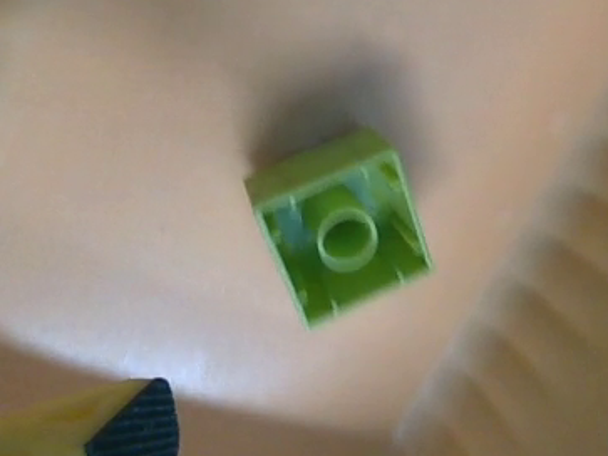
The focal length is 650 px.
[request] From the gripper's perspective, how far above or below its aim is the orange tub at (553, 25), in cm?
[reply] up: 3.1
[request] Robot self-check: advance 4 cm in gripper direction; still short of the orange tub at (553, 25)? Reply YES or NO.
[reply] YES
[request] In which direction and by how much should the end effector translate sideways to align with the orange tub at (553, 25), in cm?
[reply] right: 4.0
